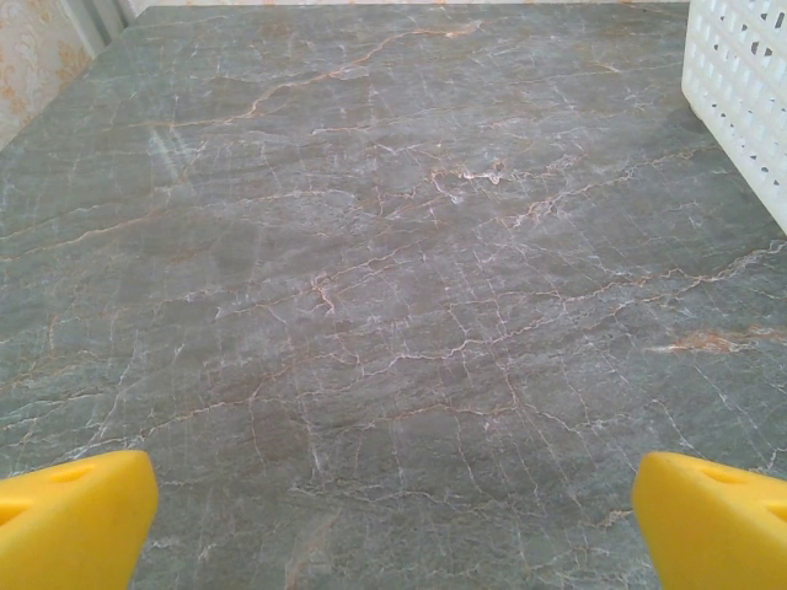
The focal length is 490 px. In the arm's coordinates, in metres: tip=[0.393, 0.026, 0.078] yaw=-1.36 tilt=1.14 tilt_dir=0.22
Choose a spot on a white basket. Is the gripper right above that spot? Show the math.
White basket: pixel (735, 37)
Spot straight below the gripper: (401, 551)
Gap right in the image: about 0.147 m
Gap up in the image: about 0.186 m
Image right, in the arm's axes = (cos(yaw), sin(yaw)) = (cos(-1.36), sin(-1.36)) = (0.209, -0.978)
Image up, in the arm's axes = (-sin(yaw), cos(yaw)) = (0.978, 0.209)
Move = gap right * image right + gap up * image up = 0.147 * (0.209, -0.978) + 0.186 * (0.978, 0.209) = (0.213, -0.105) m
Goal = tip + move = (0.393, 0.026) + (0.213, -0.105) = (0.606, -0.079) m
Length of the move = sqrt(0.213^2 + (-0.105)^2) = 0.237 m
Lined up (within 0.02 m)? 0.237 >= 0.02, so no
